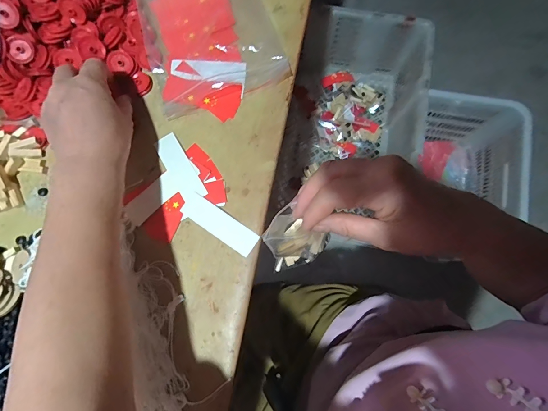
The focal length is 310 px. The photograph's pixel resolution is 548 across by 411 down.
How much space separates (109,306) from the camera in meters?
0.228

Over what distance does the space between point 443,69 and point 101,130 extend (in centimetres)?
149.7

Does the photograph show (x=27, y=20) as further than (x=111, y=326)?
Yes

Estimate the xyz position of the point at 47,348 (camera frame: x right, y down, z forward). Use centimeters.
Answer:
(-14.0, 8.8, 19.5)

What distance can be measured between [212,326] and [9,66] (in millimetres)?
370

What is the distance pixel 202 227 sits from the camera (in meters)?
0.337

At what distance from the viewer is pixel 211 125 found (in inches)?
14.28

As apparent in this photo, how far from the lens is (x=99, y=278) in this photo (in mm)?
232

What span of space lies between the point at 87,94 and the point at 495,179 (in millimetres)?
926

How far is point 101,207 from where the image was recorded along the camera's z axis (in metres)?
0.257

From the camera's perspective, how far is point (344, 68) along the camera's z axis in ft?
2.569

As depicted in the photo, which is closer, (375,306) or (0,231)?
(0,231)

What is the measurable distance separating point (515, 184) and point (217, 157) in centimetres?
72.4

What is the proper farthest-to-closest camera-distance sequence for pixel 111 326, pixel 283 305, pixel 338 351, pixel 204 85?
pixel 283 305 → pixel 338 351 → pixel 204 85 → pixel 111 326

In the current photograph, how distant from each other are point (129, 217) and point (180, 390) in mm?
187

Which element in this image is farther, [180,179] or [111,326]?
[180,179]

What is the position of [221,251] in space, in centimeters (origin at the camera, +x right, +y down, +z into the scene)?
(-5.7, 4.9, 33.6)

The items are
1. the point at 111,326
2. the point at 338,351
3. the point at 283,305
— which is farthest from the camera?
the point at 283,305

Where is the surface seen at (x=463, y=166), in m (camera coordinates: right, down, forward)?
(0.567, -0.115, 0.921)

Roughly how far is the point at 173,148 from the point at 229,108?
0.079 meters

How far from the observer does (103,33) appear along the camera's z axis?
1.225 ft

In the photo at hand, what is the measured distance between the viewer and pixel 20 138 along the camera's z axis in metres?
0.370

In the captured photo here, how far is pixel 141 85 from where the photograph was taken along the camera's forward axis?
37.3 cm
